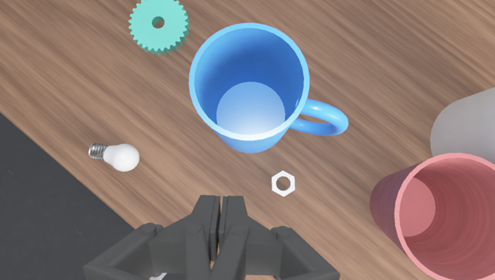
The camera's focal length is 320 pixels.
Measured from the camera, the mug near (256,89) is 29 cm away.
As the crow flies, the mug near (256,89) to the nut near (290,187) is 9 cm.
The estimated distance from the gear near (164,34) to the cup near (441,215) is 29 cm.
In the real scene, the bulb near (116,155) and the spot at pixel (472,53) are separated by 33 cm, point to point.
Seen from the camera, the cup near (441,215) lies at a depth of 27 cm.
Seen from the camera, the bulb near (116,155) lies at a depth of 27 cm.
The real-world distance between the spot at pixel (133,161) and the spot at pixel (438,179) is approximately 25 cm.
